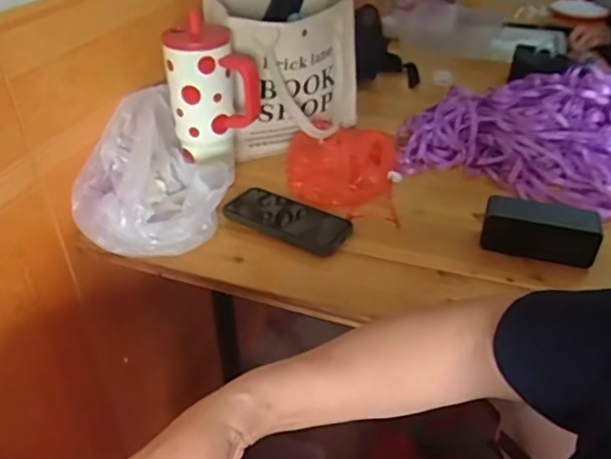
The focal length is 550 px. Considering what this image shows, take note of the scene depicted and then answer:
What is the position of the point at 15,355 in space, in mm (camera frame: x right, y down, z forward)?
(-369, 160, 704)

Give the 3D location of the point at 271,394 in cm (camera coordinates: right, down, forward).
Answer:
(-2.4, 11.5, 38.6)

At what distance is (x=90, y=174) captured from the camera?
0.72 m

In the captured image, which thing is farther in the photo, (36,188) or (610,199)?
(610,199)

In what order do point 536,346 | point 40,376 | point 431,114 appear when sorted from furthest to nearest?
point 431,114 → point 40,376 → point 536,346

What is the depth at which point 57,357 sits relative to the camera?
770 millimetres

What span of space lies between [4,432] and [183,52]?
0.52m

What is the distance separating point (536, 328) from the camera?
37.3cm

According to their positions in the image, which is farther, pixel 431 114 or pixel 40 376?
pixel 431 114

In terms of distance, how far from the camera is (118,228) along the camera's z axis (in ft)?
2.16

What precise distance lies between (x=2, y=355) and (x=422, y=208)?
22.60 inches

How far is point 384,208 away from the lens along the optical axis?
2.460 ft

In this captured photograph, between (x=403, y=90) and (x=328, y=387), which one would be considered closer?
(x=328, y=387)

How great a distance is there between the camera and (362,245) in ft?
2.29

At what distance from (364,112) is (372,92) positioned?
6.0 centimetres

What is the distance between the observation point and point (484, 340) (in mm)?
411

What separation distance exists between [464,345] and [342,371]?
9.4 cm

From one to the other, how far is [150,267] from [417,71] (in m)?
0.77

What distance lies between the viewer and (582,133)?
860mm

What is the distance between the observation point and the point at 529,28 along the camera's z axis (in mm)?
2306

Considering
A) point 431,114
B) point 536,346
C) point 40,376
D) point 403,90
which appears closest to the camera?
point 536,346

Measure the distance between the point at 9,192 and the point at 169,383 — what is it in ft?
1.89

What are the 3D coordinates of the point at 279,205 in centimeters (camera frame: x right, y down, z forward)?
(-4.2, -4.0, 90.4)
